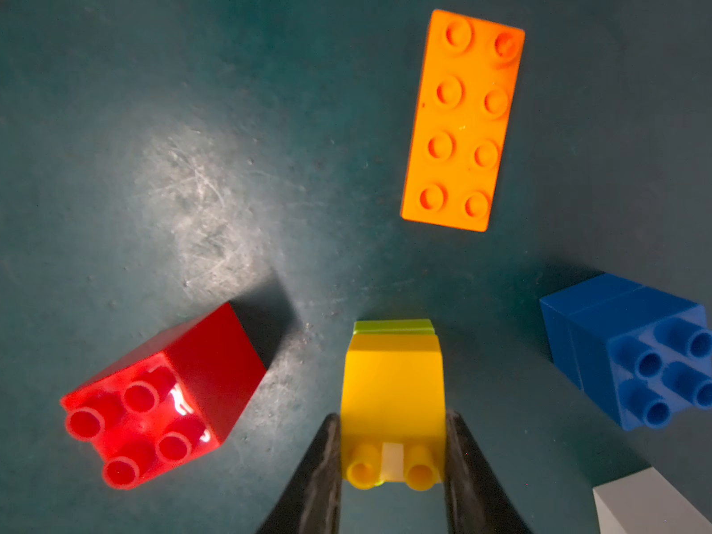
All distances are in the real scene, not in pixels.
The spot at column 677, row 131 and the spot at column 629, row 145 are 2.1 cm apart.
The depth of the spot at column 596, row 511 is 14.4 cm.
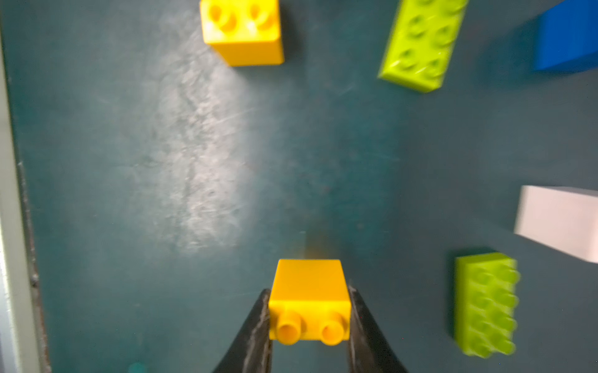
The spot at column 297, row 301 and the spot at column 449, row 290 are 13.6 cm apart.
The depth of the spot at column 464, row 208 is 14.7 cm.
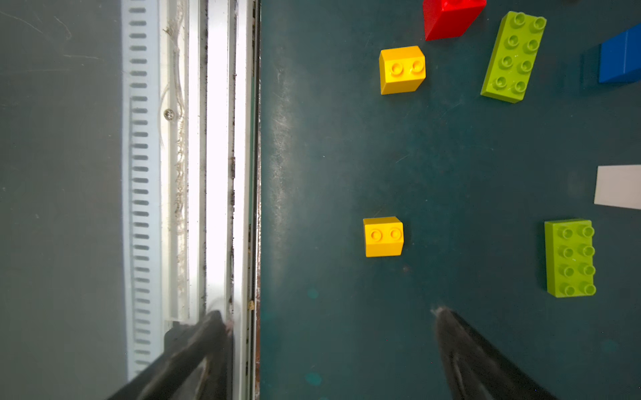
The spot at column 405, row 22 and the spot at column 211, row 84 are 19.1 cm apart.
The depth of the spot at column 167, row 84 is 22.1 cm.
